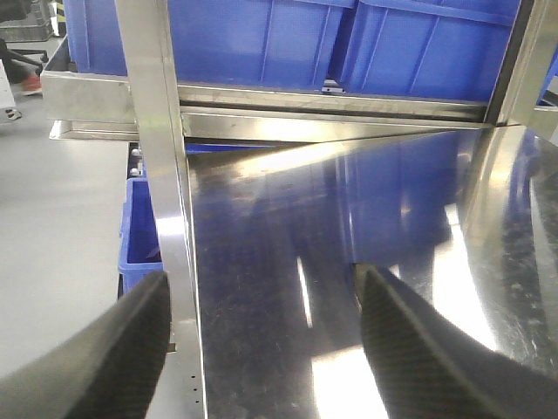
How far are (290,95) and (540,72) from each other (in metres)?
0.431

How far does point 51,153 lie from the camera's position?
2.085m

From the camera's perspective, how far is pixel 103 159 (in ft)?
6.715

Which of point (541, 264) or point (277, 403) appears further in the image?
point (541, 264)

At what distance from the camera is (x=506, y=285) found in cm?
44.8

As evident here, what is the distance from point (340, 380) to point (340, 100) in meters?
0.502

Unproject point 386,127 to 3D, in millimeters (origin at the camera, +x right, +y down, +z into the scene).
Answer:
(203, -108, 744)

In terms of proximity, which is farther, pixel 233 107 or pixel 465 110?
pixel 465 110

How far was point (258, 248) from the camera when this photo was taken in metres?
0.488

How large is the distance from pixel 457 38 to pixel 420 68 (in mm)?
77

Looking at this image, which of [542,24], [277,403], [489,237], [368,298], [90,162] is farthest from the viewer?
[90,162]

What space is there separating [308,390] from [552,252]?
1.124 ft

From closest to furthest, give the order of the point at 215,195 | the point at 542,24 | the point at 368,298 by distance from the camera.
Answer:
the point at 368,298 → the point at 215,195 → the point at 542,24

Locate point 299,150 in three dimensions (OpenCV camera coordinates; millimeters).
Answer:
(49, -64, 697)

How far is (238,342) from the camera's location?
1.248ft

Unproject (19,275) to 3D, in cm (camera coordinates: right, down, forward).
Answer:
(-84.3, 28.9, 146.9)

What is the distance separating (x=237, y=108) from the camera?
71.2 cm

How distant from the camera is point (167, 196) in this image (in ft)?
2.263

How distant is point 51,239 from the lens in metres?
1.626

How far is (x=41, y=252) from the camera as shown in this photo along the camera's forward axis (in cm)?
156.8

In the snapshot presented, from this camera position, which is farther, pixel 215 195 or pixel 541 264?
pixel 215 195

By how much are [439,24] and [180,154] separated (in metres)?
0.499

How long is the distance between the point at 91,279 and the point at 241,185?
1068 millimetres
